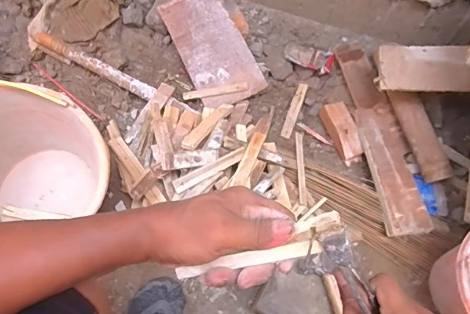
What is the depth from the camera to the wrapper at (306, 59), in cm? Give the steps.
Opposite edges: (284, 54), (333, 65)
Actual size across the line of sight: about 13.2 cm
Size in pixels = sqrt((333 - 284)^2 + (65 - 54)^2) = 50 px
Focal length: about 380 px
Distance = focal length * actual size / size in pixels = 380 * 13.2 / 50 = 100.3 cm
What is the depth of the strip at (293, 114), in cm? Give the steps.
Opposite edges: (304, 83), (283, 138)
Actual size across the line of sight: about 14.5 cm
Size in pixels = sqrt((304 - 283)^2 + (138 - 83)^2) = 59 px
Distance = focal length * actual size / size in pixels = 380 * 14.5 / 59 = 93.4 cm
